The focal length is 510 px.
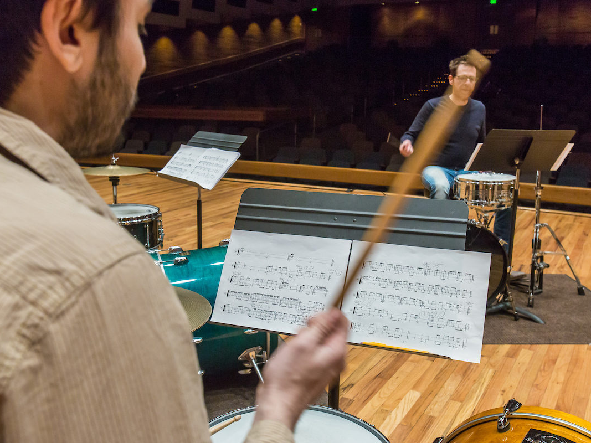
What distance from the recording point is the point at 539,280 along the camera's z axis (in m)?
3.24

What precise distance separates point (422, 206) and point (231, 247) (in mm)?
513

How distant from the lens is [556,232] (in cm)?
475

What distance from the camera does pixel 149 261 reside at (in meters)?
0.37

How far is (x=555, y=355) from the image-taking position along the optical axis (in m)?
2.51

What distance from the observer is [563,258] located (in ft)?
13.1

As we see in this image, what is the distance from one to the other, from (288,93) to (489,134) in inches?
242

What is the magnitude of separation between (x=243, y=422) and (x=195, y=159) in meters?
1.85

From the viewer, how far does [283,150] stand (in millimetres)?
7389

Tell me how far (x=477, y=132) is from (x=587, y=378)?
5.98 ft

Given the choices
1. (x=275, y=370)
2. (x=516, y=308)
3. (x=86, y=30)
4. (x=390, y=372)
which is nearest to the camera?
(x=86, y=30)

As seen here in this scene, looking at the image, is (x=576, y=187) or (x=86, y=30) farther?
(x=576, y=187)

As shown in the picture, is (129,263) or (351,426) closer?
(129,263)

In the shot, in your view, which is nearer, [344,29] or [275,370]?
[275,370]

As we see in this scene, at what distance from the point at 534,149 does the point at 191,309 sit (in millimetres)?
2155

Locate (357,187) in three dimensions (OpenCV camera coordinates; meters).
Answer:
(0.82, -0.44, 6.77)

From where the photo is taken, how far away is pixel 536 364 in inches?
95.8

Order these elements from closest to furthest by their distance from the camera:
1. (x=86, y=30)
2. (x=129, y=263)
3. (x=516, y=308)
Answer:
(x=129, y=263)
(x=86, y=30)
(x=516, y=308)

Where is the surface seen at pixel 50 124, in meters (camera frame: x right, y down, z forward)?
(-0.23, -0.09, 0.47)

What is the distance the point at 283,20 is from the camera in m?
9.48

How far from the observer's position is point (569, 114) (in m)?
6.67

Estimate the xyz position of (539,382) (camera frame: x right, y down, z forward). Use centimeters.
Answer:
(108, 71, 228)

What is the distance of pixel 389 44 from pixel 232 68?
290cm
